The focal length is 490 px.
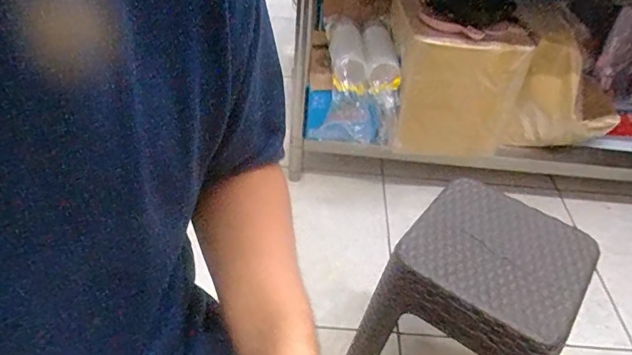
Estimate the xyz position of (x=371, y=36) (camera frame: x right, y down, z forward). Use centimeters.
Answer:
(17.4, -44.3, 155.5)

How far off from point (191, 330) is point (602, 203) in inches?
67.01

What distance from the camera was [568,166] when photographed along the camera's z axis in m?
1.638

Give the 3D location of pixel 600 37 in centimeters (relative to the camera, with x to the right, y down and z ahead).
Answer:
(104.6, -51.7, 182.1)

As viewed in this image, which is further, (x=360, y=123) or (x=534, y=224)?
(x=360, y=123)

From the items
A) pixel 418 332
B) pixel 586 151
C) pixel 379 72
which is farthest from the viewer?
pixel 586 151

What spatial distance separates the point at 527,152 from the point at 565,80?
0.880 feet

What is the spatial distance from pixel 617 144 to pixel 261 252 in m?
1.617

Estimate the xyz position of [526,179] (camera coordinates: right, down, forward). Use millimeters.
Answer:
(740, 5, 1738)

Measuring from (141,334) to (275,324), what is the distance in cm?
13.4

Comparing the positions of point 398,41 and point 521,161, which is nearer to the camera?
point 398,41

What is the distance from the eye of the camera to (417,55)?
1.332 meters

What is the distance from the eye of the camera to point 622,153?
5.269 feet

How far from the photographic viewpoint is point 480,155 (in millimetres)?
1589

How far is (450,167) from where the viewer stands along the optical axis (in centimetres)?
163.2

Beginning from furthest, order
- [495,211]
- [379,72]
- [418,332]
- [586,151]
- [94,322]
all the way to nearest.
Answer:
1. [586,151]
2. [379,72]
3. [418,332]
4. [495,211]
5. [94,322]

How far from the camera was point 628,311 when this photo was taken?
133.1 centimetres

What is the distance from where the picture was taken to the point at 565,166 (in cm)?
163.9

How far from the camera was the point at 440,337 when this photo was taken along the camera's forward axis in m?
1.188

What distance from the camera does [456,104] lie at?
141.6cm

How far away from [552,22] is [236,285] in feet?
4.528

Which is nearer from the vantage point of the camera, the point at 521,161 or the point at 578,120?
the point at 578,120

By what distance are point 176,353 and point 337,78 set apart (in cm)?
107.0
